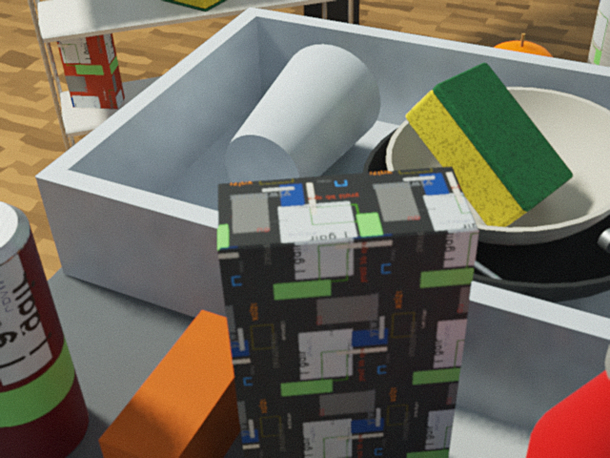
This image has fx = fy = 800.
Now find how far the sponge located at column 489, row 145 is from the cup located at column 306, row 117.
1: 12.4cm 2: 21.8cm
Answer: 1
distance camera the sponge located at column 489, row 145
1: 70.5cm 2: 19.2cm 3: 29.6cm 4: 45.7cm
Answer: 4
Need depth of the cup located at column 306, row 117 from the camera.
1: 51.8cm 2: 32.7cm
Answer: 1
Find the depth of pixel column 307, row 145.
1: 77.9cm 2: 118.7cm 3: 181.0cm 4: 51.1cm
Answer: 4
